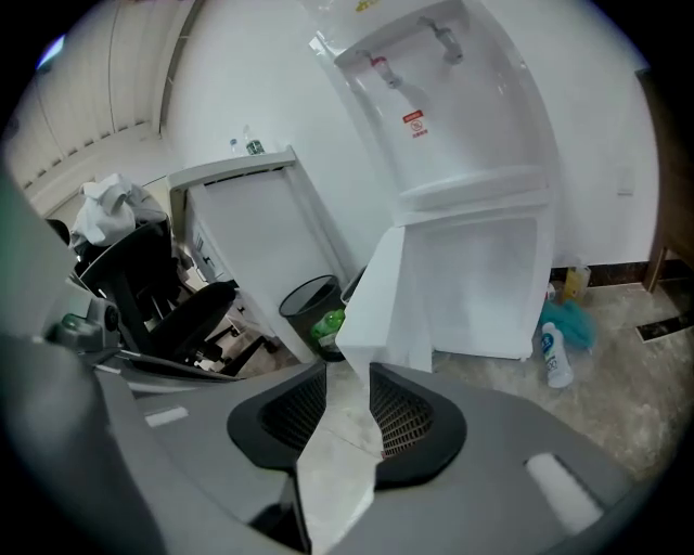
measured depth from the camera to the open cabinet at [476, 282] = 30.2 centimetres.
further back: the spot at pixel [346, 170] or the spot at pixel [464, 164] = The spot at pixel [346, 170].
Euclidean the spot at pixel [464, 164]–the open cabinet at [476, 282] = 23.9 centimetres.
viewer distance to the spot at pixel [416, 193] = 22.9 centimetres.
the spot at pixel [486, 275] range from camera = 28.3 centimetres.
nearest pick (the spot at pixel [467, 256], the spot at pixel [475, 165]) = The spot at pixel [475, 165].
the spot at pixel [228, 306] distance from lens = 42.2 centimetres.
